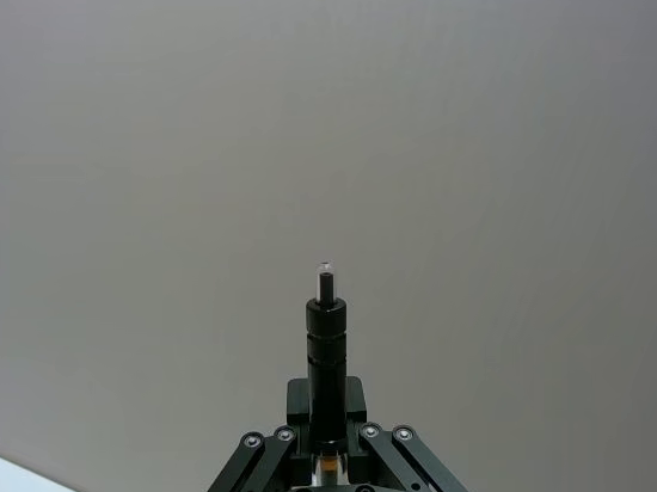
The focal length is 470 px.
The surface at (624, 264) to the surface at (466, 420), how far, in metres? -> About 0.138 metres
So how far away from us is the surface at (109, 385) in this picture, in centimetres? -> About 39.3 centimetres
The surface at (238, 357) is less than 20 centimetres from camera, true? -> No
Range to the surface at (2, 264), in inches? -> About 16.0 inches
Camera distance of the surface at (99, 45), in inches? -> About 14.0 inches
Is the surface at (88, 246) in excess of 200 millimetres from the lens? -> Yes
